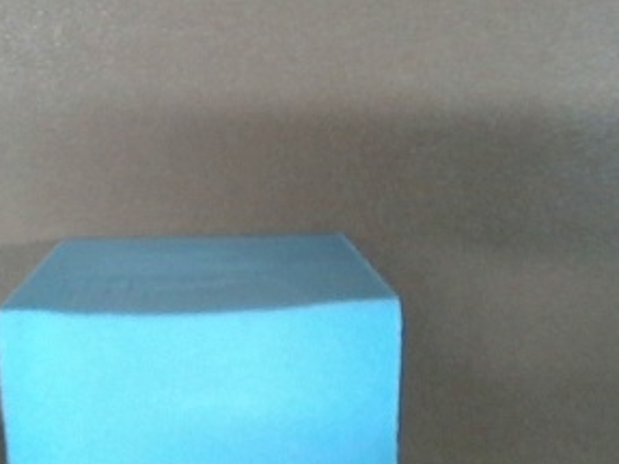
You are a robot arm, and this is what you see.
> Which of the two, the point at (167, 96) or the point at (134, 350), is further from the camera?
The point at (167, 96).
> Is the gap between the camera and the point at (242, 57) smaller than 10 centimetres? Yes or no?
No.
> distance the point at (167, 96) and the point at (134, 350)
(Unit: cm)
7.2 centimetres.
